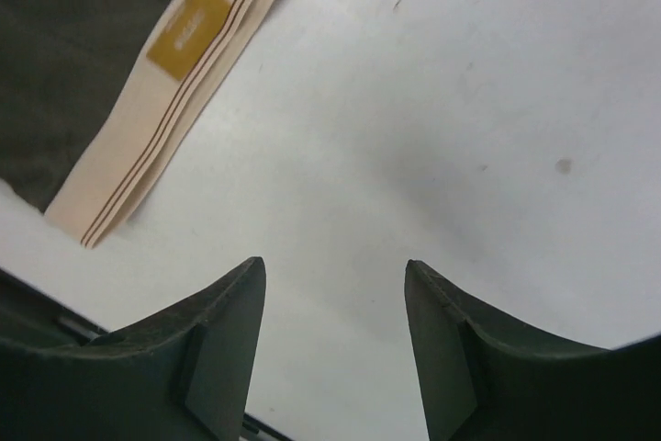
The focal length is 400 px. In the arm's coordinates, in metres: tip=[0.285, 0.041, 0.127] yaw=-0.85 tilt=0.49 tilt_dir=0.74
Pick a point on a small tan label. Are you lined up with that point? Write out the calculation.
Small tan label: at (196, 23)
Spot straight below the gripper: (337, 178)
Offset right in the image ≈ -0.080 m
Offset up in the image ≈ 0.091 m
Image right, in the arm's axes = (cos(yaw), sin(yaw)) = (cos(-0.85), sin(-0.85)) = (0.660, -0.751)
Image up, in the arm's axes = (-sin(yaw), cos(yaw)) = (0.751, 0.660)
Move = offset right * image right + offset up * image up = -0.080 * (0.660, -0.751) + 0.091 * (0.751, 0.660) = (0.016, 0.120) m
Target = tip + move = (0.285, 0.041) + (0.016, 0.120) = (0.301, 0.161) m
Length of the move = sqrt(0.016^2 + 0.120^2) = 0.121 m
Lined up (within 0.02 m)? 0.121 >= 0.02, so no
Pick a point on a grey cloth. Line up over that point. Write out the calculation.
Grey cloth: at (45, 50)
Spot straight below the gripper: (337, 178)
Offset right in the image ≈ -0.171 m
Offset up in the image ≈ 0.076 m
Image right, in the arm's axes = (cos(yaw), sin(yaw)) = (cos(-0.85), sin(-0.85)) = (0.660, -0.751)
Image up, in the arm's axes = (-sin(yaw), cos(yaw)) = (0.751, 0.660)
Move = offset right * image right + offset up * image up = -0.171 * (0.660, -0.751) + 0.076 * (0.751, 0.660) = (-0.056, 0.179) m
Target = tip + move = (0.285, 0.041) + (-0.056, 0.179) = (0.229, 0.220) m
Length of the move = sqrt((-0.056)^2 + 0.179^2) = 0.188 m
Lined up before the move (within 0.02 m)? 0.188 >= 0.02, so no
